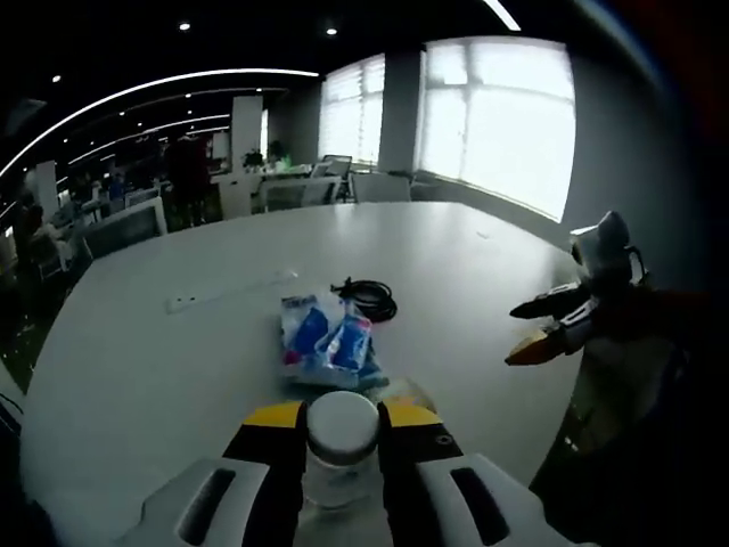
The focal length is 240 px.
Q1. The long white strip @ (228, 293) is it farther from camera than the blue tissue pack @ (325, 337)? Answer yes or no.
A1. yes

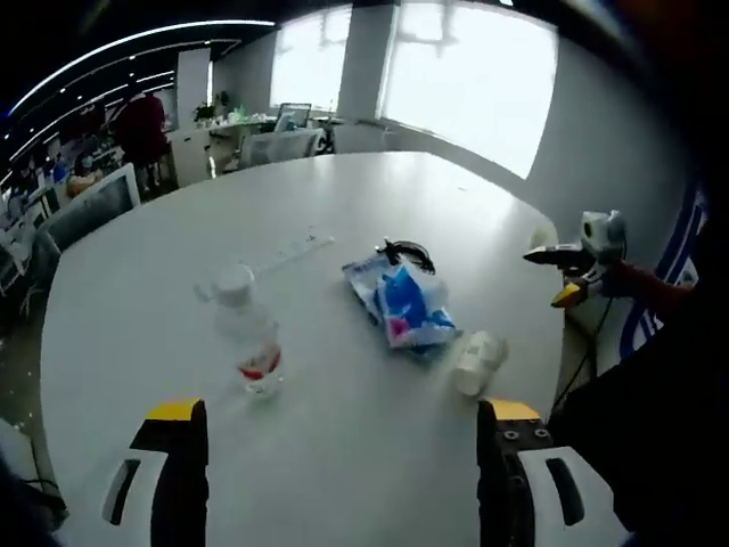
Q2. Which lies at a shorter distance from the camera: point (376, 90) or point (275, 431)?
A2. point (275, 431)

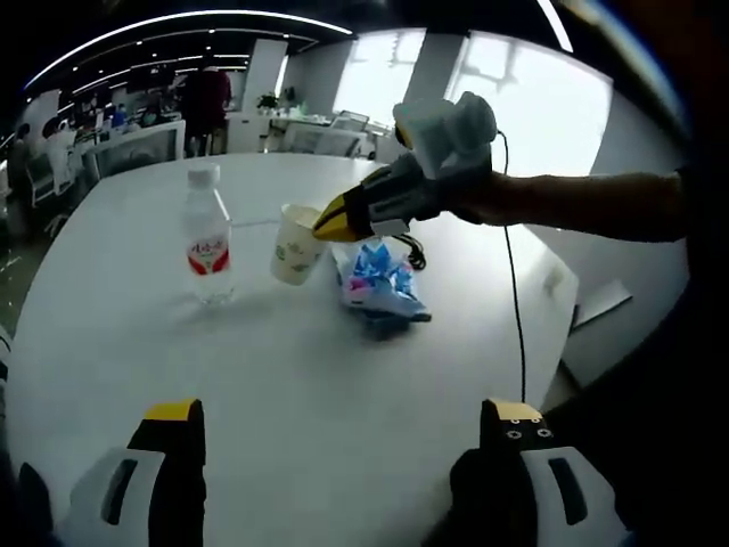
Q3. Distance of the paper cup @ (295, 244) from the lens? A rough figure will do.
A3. 27 cm

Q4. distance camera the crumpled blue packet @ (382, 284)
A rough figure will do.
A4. 32 cm

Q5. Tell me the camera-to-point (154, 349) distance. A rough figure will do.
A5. 22 cm

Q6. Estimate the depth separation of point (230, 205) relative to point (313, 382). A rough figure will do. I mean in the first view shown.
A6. 238 cm

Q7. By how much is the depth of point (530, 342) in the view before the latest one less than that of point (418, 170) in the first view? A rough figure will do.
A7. 224 cm

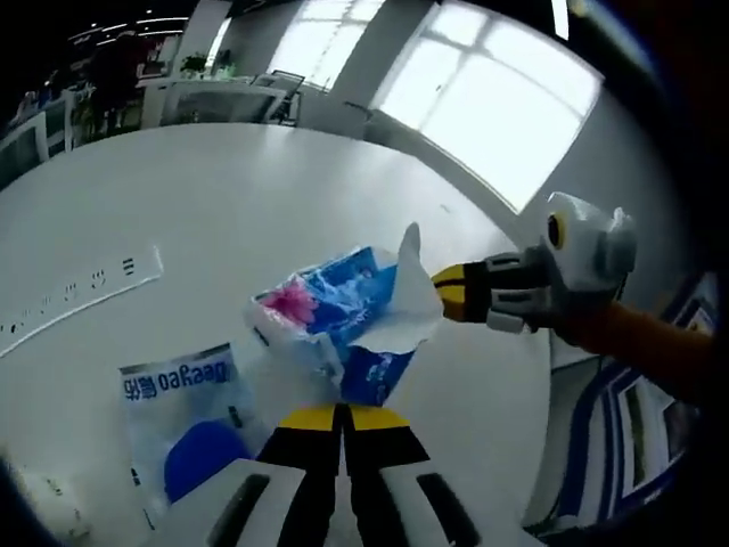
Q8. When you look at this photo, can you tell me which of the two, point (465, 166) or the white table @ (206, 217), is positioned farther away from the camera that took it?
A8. point (465, 166)

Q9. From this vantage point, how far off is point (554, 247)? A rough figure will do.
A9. 14 cm

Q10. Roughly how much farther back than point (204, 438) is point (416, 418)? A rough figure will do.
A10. 9 cm

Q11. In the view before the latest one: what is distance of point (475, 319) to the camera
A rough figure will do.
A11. 38 cm

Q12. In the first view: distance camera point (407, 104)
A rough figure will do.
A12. 223 cm

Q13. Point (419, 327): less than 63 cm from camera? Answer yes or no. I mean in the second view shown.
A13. yes

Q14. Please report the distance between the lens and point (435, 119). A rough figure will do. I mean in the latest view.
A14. 181 cm

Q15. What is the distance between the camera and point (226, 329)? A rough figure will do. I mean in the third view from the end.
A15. 17 cm

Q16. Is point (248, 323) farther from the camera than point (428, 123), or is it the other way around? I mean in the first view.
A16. point (428, 123)

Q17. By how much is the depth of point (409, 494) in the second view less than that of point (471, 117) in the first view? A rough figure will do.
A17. 160 cm

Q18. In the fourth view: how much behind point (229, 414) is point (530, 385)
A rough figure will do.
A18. 18 cm

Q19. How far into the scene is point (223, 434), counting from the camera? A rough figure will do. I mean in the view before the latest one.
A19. 19 cm

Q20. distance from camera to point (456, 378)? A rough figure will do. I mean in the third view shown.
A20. 29 cm

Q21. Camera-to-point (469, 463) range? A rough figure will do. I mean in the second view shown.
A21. 23 cm

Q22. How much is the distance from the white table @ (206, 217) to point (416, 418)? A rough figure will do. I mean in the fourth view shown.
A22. 36 cm

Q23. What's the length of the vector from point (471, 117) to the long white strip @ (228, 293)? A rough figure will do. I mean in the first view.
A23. 265 cm

